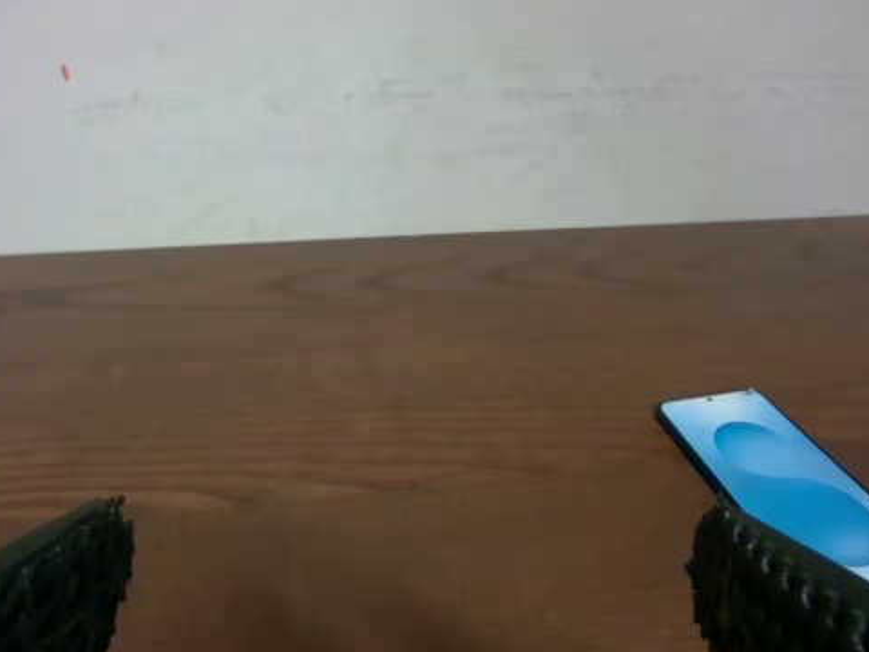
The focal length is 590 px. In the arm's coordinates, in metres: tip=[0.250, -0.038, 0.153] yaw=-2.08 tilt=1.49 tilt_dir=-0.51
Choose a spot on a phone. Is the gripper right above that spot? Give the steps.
Phone: pixel (821, 498)
Spot straight below the gripper: below the picture
Error right in the picture ≈ 0.215 m
Error up in the picture ≈ 0.152 m
Picture right, in the arm's axes = (cos(yaw), sin(yaw)) = (cos(-2.08), sin(-2.08)) = (-0.487, -0.873)
Picture up, in the arm's axes = (-sin(yaw), cos(yaw)) = (0.873, -0.487)
Move = error right · picture right + error up · picture up = 0.215 · (-0.487, -0.873) + 0.152 · (0.873, -0.487) = (0.028, -0.262) m
Target = tip + move = (0.250, -0.038) + (0.028, -0.262) = (0.278, -0.300) m
Length of the move = √(0.028² + (-0.262)²) = 0.263 m
Lined up (within 0.02 m)? 0.263 ≥ 0.02, so no
